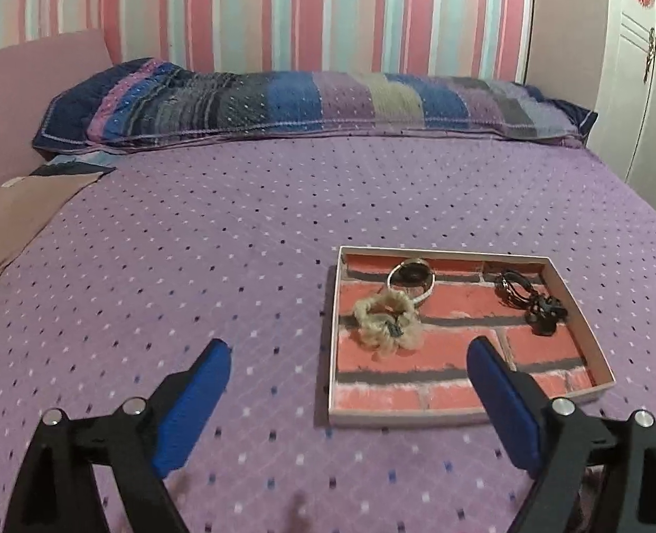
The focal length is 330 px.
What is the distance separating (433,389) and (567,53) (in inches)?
63.30

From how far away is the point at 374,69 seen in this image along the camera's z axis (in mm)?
1361

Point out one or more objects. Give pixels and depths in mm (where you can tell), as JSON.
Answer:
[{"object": "silver bangle", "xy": [412, 279]}, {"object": "cream scrunchie", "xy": [387, 321], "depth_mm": 355}, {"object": "long striped pillow", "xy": [315, 108], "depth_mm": 900}, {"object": "shallow box", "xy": [581, 324], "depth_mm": 329}]

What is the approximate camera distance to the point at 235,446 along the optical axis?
0.863 ft

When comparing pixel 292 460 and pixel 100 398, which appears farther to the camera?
pixel 100 398

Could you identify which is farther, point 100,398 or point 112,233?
point 112,233

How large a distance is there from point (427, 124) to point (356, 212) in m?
0.565

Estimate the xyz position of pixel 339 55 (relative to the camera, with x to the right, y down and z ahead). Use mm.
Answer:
(44, -998, 1315)

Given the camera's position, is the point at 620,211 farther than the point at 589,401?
Yes

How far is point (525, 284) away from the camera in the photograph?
0.416m

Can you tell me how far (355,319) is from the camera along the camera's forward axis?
385 mm

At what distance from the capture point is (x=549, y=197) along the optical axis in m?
0.648

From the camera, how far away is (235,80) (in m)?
1.133

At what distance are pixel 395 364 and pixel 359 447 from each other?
10.3 centimetres

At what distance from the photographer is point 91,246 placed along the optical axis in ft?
1.631

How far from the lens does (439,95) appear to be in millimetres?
939

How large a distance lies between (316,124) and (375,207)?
0.463 m

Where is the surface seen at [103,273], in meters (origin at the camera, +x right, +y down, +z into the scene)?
(-0.369, 0.018, 0.443)
